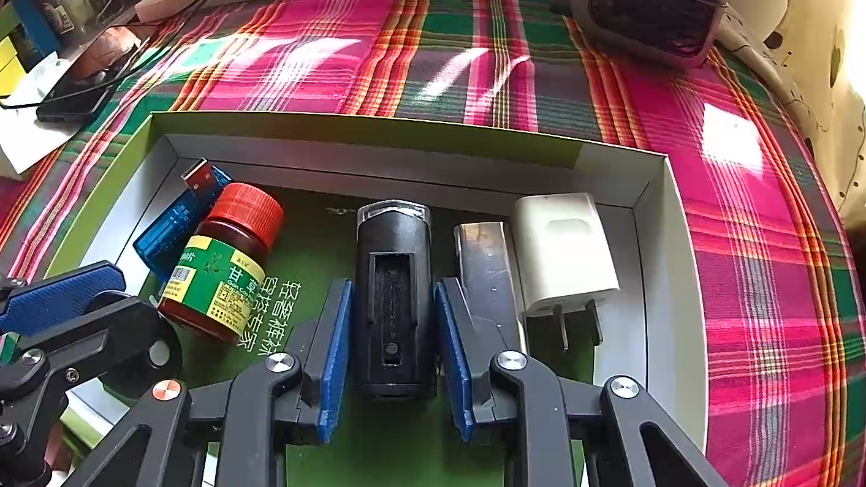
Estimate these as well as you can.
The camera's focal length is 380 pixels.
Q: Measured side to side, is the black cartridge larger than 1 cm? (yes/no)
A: Yes
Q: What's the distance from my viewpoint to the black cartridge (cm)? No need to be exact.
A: 11 cm
